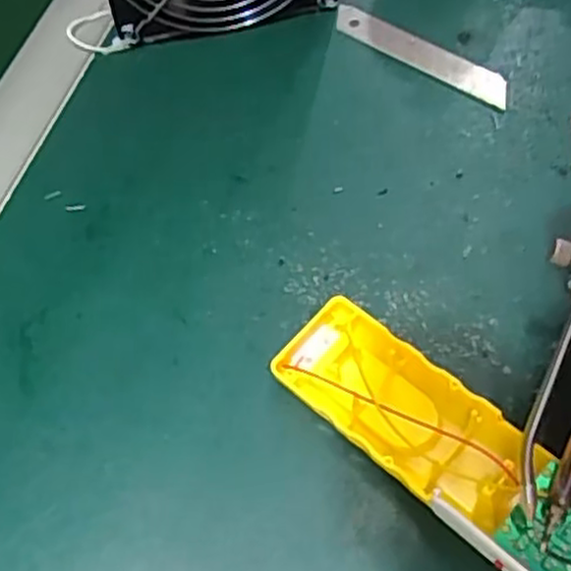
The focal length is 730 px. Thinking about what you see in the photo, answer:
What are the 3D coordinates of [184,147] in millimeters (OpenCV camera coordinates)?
(-51, -68, 359)

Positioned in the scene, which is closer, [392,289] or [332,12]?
[392,289]

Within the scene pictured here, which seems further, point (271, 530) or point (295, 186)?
point (295, 186)

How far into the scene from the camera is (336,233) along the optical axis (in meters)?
0.334

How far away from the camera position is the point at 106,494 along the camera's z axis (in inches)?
11.15

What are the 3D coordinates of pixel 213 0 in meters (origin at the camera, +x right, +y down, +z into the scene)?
(-0.038, -0.146, 0.375)

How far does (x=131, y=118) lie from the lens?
365mm

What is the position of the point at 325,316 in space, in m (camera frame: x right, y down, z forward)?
(0.016, 0.013, 0.301)

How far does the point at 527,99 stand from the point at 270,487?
0.220m

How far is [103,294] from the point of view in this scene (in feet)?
1.059

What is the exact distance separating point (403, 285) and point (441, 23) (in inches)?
6.16

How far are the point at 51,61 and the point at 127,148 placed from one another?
7.8 cm

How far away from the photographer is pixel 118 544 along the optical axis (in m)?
0.274

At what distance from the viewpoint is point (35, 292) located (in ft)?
1.062

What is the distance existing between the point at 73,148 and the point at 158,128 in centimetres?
4.4

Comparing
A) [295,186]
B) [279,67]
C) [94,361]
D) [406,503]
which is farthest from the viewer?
[279,67]

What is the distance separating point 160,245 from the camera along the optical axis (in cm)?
33.5

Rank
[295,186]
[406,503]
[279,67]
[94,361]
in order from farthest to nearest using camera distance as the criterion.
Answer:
[279,67] > [295,186] > [94,361] > [406,503]

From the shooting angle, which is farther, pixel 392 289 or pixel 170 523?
pixel 392 289

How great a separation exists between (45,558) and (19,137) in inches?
8.20

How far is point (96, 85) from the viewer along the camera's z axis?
37.7cm

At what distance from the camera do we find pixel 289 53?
0.391m

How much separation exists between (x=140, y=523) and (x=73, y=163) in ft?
0.576
